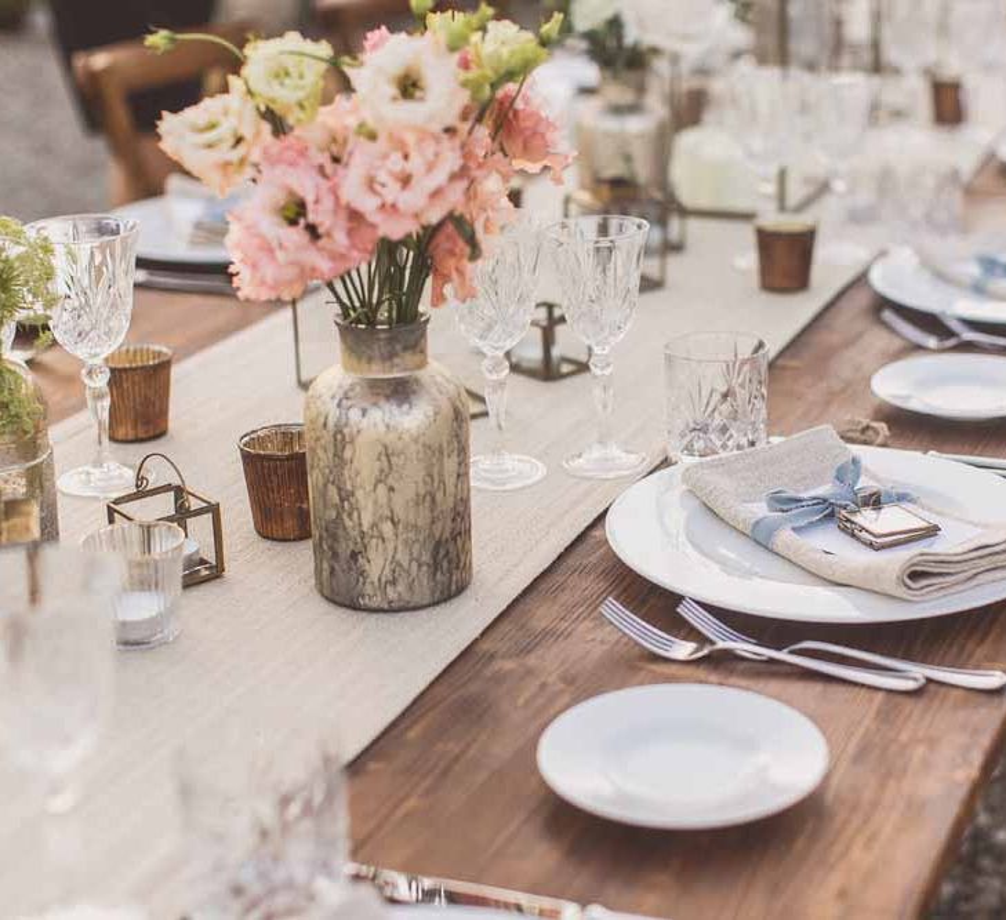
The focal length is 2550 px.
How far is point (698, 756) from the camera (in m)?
1.269
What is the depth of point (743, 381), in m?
1.618
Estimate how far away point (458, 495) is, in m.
1.449
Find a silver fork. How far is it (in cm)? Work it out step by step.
Position in the image: (703, 650)
Edges: (600, 611), (921, 686)
Apparent size = √((921 - 600)² + (686 - 611)²) = 330 px
True size ≈ 18.0 cm
Depth = focal length · true size / apparent size = 2550 · 18.0 / 330 = 139.1 cm
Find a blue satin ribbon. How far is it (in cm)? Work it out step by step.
Position in the image: (816, 502)
Edges: (751, 528), (910, 493)
Apparent size = √((910 - 751)² + (528 - 493)²) = 163 px
True size ≈ 9.6 cm
Depth = focal length · true size / apparent size = 2550 · 9.6 / 163 = 150.2 cm
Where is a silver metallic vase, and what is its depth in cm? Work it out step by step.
Position in the image: (388, 472)
Edges: (380, 328), (396, 607)
Apparent size = √((396 - 380)² + (607 - 328)²) = 279 px
True size ≈ 15.6 cm
Depth = focal length · true size / apparent size = 2550 · 15.6 / 279 = 142.6 cm
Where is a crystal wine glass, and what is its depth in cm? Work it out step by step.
Position in the image: (94, 322)
Edges: (89, 214), (97, 495)
Apparent size = √((97 - 89)² + (495 - 214)²) = 281 px
True size ≈ 17.8 cm
Depth = focal length · true size / apparent size = 2550 · 17.8 / 281 = 161.5 cm
